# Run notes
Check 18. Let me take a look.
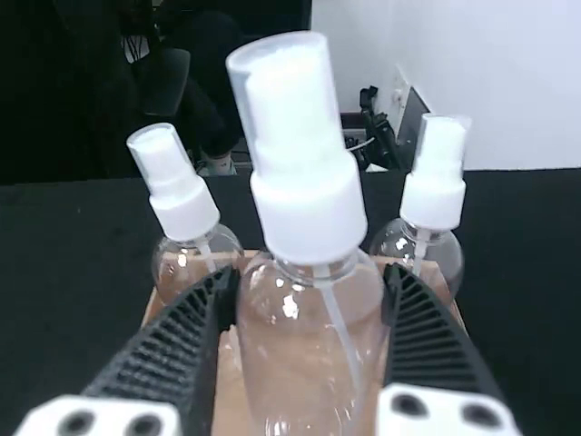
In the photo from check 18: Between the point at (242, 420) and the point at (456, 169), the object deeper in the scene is the point at (242, 420).
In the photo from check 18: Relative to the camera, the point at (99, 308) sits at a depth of 26cm.
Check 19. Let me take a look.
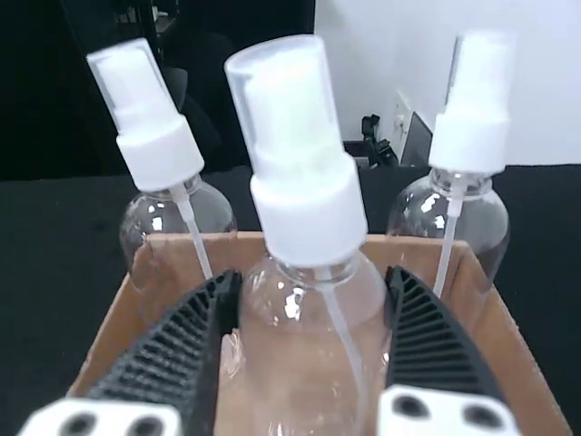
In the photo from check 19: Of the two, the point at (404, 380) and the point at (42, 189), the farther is the point at (42, 189).
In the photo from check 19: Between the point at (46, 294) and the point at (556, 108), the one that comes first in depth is the point at (46, 294).
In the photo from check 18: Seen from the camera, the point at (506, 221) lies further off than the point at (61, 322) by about 7cm.
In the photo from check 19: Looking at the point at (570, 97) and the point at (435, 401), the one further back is the point at (570, 97).
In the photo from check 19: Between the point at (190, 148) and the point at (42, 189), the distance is 22cm.
